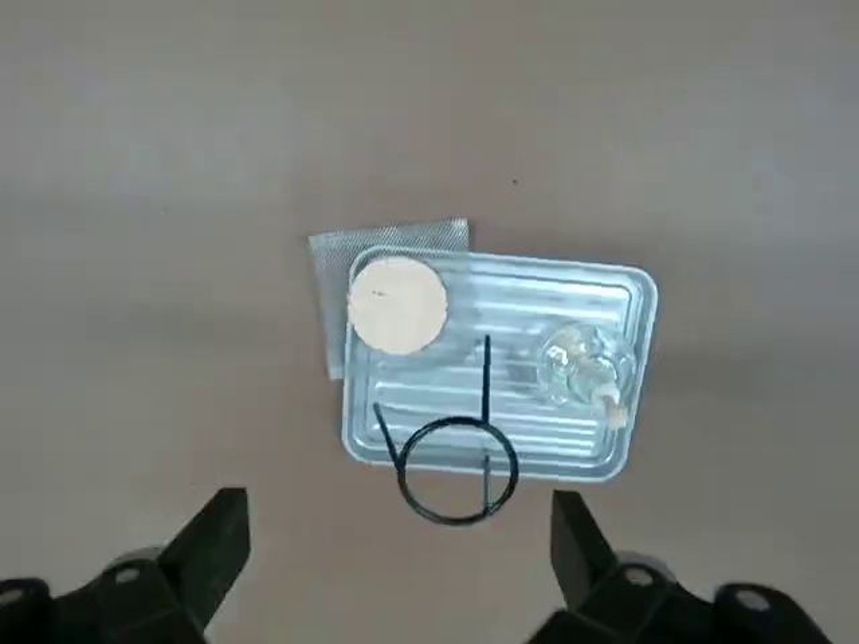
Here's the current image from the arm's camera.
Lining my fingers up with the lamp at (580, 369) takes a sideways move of 5.3 inches right.
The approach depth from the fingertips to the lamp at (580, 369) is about 11.9 inches.
